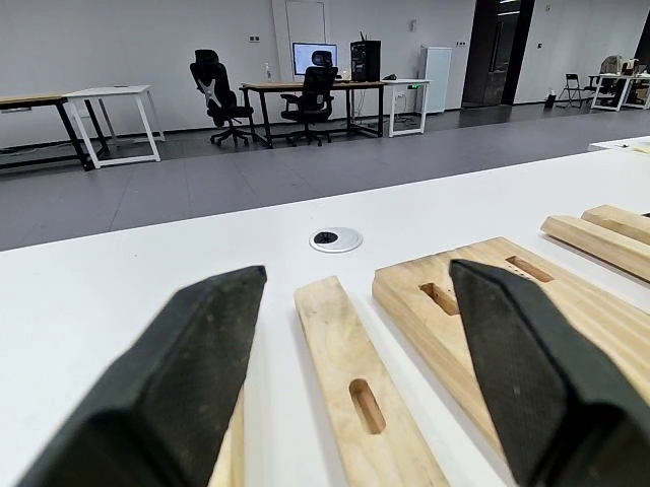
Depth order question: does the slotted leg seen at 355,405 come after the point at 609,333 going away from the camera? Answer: No
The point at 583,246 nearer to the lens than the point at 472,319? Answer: No
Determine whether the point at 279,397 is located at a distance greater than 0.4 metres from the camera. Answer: No
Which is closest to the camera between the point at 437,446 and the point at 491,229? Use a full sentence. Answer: The point at 437,446 and the point at 491,229 differ in depth, and the closer of them is the point at 437,446.
